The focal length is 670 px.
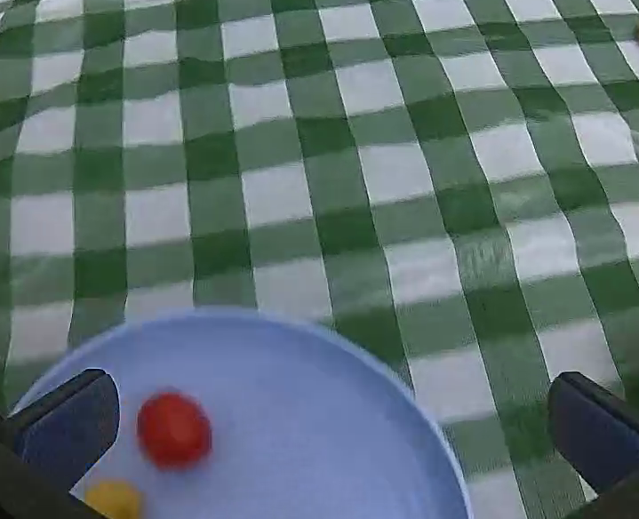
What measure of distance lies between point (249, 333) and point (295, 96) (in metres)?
0.146

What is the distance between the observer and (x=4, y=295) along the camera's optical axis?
29.5 centimetres

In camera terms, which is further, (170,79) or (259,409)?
(170,79)

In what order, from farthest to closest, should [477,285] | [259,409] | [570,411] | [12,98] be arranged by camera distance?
[12,98], [477,285], [259,409], [570,411]

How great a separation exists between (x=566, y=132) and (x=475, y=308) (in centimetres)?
11.8

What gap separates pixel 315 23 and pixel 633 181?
207 mm

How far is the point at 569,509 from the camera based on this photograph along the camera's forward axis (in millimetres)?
246

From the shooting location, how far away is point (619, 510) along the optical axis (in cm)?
7.0

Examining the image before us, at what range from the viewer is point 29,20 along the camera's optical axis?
1.275 feet

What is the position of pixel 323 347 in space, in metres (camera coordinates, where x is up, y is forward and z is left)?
(-0.035, 0.265, -0.001)

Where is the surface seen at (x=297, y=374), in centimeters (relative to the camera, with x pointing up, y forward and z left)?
(-4.7, 27.0, 0.9)

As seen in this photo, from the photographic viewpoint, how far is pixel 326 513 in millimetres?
247

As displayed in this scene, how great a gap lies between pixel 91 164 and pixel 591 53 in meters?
0.299

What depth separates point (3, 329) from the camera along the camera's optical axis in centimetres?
28.9

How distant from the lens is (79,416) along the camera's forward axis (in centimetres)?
11.9

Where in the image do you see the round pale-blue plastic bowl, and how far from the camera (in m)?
(356, 425), 0.260 m

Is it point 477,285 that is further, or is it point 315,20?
point 315,20

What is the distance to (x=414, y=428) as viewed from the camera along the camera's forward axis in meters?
0.248
